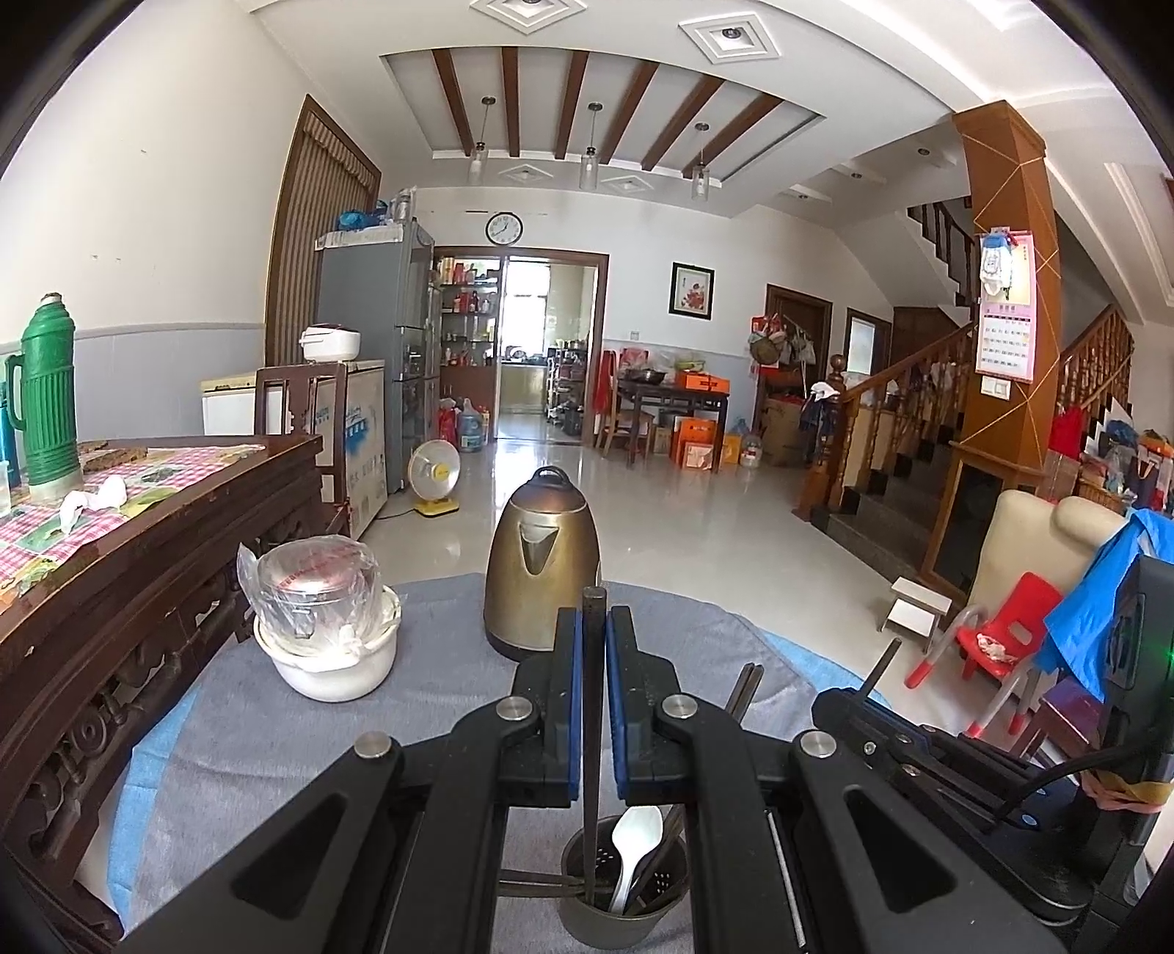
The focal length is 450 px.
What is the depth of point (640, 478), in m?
3.669
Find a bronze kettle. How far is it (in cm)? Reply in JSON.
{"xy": [544, 555], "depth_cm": 50.1}
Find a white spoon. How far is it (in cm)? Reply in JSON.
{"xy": [637, 833], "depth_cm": 22.5}
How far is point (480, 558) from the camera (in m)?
2.068
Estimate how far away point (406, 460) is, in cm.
278.5
